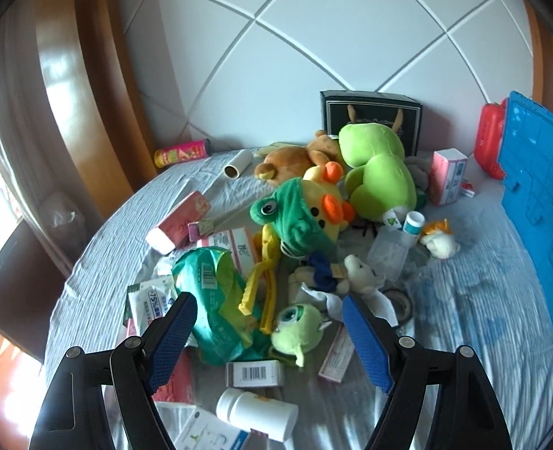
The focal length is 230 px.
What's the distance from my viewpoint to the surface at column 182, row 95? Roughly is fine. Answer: 65 cm.
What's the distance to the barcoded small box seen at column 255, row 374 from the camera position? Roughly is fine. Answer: 21 cm.
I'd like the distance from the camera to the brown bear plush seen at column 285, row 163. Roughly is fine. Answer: 44 cm.
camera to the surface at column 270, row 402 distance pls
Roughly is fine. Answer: 18 cm.
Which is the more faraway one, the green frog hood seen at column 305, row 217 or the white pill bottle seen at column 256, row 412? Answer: The green frog hood.
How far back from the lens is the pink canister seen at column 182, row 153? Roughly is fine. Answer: 71 cm.
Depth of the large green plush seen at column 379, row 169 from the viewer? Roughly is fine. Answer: 36 cm.
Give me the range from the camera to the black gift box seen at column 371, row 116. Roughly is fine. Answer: 52 cm.
